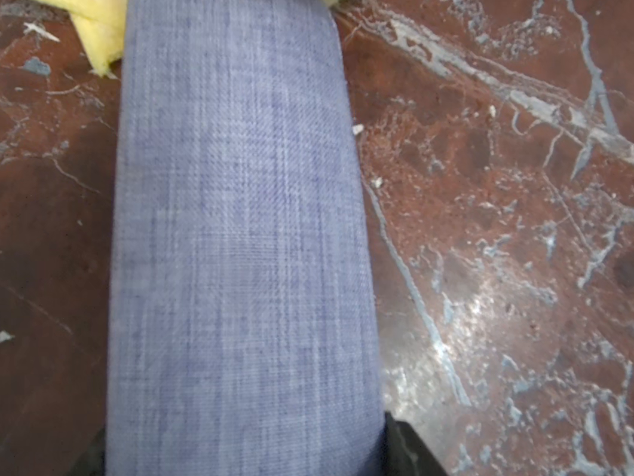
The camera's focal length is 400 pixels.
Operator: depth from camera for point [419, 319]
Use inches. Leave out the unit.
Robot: 4.9
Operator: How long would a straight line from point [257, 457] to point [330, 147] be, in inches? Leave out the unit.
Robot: 2.4
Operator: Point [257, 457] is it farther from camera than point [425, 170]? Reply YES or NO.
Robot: NO
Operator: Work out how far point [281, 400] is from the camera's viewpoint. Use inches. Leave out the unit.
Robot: 2.9
